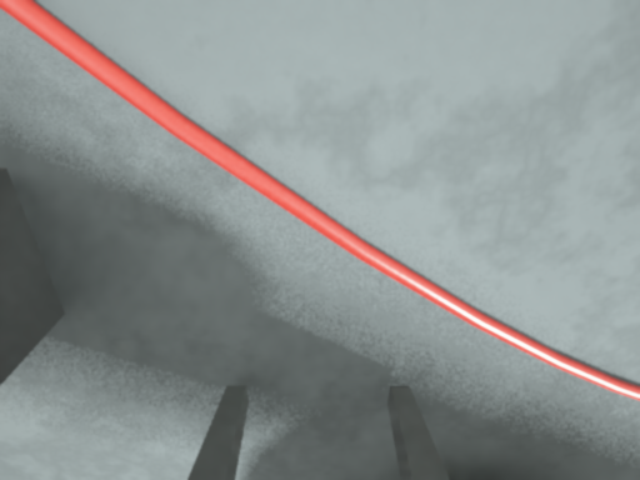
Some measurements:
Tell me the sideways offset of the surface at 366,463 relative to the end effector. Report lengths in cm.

Approximately 2.1 centimetres right.

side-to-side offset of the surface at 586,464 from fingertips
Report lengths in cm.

About 11.8 centimetres right, I think.

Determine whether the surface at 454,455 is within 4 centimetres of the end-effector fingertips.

no

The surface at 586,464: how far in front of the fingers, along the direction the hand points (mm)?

I'd say 5 millimetres.

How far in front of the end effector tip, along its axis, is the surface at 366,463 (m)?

The surface at 366,463: 0.005 metres.

